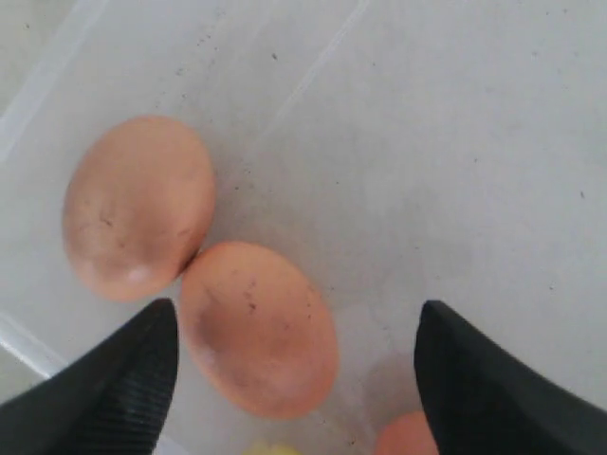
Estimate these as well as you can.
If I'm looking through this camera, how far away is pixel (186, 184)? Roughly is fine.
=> Pixel (186, 184) sits about 13cm away.
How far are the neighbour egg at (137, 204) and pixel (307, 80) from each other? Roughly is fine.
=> Approximately 7cm.
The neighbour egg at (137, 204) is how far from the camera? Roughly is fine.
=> Roughly 13cm from the viewpoint.
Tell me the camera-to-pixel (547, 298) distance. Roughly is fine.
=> 17cm from the camera.
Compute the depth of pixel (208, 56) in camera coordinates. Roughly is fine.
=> 17cm or so.
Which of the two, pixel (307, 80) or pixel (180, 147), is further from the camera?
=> It would be pixel (307, 80).
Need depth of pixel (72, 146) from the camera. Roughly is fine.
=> Around 17cm.
